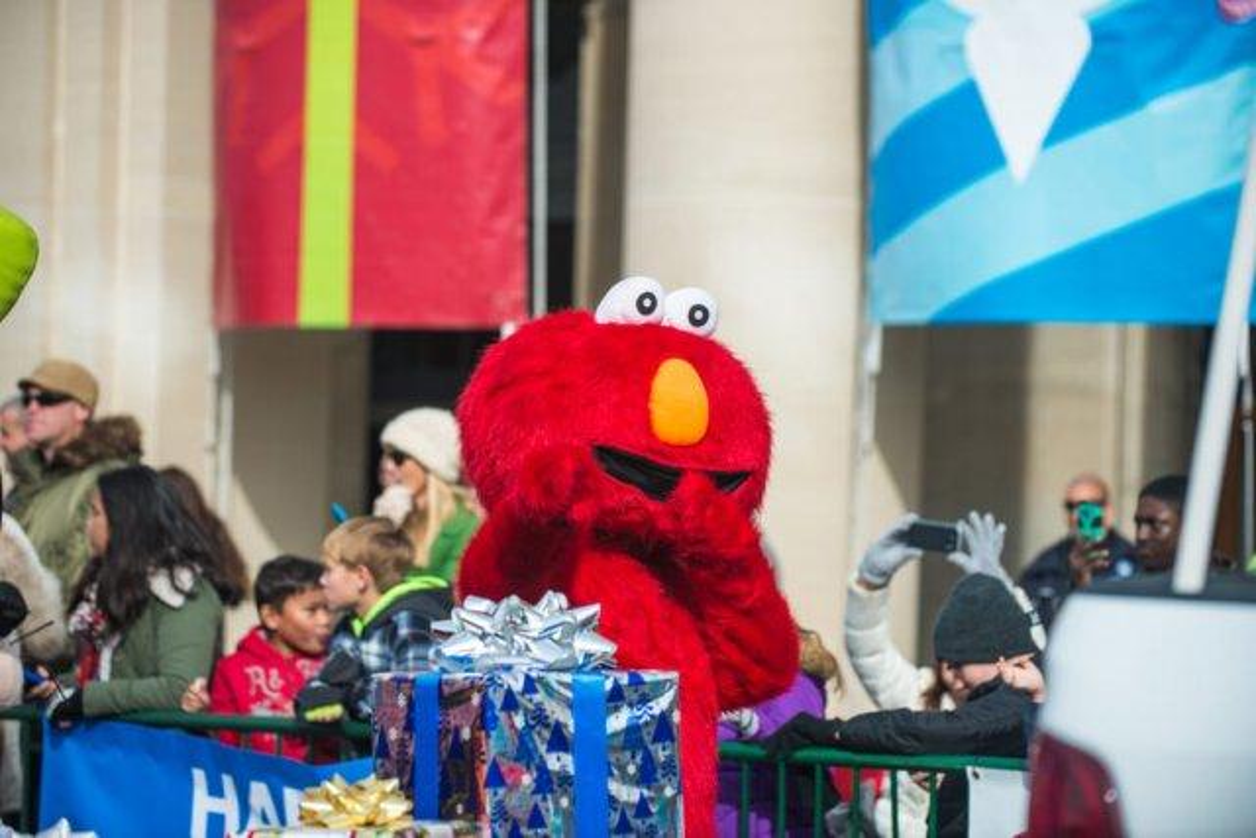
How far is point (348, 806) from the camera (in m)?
10.246
